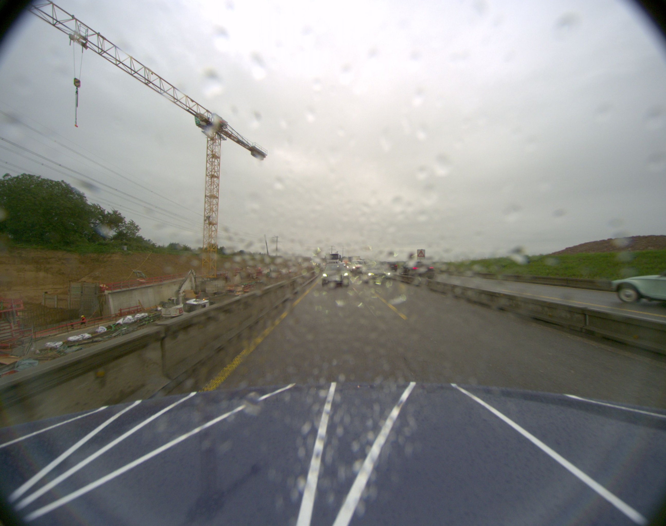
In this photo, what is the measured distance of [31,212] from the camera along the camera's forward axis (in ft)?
144

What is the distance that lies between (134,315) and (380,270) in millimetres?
41209

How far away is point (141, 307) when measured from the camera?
128 ft

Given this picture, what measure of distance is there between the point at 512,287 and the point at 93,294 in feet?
171

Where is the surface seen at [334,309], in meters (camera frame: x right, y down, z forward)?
(0.01, 1.55, 8.21)

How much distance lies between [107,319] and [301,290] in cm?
3674

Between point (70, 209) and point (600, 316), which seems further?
point (70, 209)

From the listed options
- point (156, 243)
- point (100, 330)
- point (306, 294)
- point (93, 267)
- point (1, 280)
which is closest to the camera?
point (306, 294)

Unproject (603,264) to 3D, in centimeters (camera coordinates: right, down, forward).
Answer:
(2042, -11, 1771)

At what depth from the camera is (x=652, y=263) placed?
1525 centimetres

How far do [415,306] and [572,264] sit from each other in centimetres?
2109

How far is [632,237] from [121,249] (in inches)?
3335

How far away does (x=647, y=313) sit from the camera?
6.82 m

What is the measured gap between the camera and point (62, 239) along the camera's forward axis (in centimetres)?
4907

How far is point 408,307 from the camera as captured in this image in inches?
328

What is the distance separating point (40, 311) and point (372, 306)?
164 ft

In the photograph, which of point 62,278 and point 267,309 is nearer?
point 267,309

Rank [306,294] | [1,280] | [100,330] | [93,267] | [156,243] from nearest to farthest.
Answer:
[306,294]
[100,330]
[1,280]
[93,267]
[156,243]

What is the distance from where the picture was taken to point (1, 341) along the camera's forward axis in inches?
895

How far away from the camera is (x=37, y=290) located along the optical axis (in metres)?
38.1

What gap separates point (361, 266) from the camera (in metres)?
33.2

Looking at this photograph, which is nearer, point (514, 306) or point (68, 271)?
point (514, 306)

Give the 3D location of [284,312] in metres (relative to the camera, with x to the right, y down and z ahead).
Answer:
(-1.73, 1.62, 8.07)
